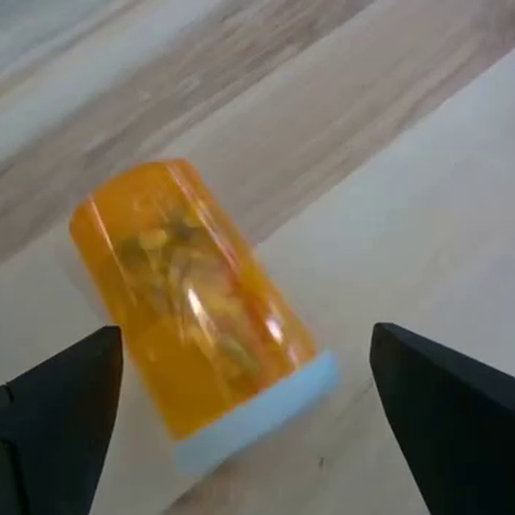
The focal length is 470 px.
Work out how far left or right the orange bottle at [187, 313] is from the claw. The arm's lateral step to align the jaws with the orange bottle at [187, 313] is 1.4cm to the left.
